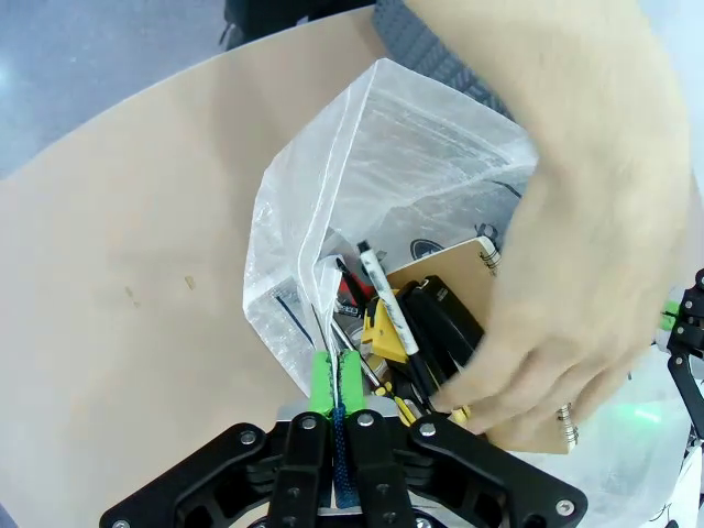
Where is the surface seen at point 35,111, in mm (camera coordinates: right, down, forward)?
(-1152, -576, 1043)

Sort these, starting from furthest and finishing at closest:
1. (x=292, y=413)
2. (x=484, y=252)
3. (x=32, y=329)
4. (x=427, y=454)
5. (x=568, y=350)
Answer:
1. (x=32, y=329)
2. (x=484, y=252)
3. (x=568, y=350)
4. (x=292, y=413)
5. (x=427, y=454)

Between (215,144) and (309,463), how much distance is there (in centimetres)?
33.3

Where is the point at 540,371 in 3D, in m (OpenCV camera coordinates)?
(0.083, 0.044, 0.158)

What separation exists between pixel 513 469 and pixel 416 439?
26 mm

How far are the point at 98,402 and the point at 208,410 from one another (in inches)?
4.48

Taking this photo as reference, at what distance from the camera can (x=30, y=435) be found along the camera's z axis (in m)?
0.296

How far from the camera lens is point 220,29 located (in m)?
1.205

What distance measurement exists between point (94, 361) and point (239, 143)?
0.252 metres

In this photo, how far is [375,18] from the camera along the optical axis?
1.208 ft

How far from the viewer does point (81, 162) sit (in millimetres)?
316

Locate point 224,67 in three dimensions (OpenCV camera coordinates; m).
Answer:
(-0.127, -0.202, 0.351)

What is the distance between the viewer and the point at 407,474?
99 mm

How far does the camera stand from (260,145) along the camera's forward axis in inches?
14.19

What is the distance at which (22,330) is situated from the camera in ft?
0.979

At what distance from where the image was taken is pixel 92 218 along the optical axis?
320 mm

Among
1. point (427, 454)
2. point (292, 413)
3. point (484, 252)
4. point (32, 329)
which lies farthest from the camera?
point (32, 329)

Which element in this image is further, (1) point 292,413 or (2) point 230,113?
(2) point 230,113

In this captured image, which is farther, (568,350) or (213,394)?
(213,394)

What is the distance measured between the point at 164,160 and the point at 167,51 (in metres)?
1.167

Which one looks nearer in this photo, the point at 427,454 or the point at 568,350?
the point at 427,454

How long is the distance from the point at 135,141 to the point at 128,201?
59 mm

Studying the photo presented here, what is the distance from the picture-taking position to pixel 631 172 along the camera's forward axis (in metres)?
0.106
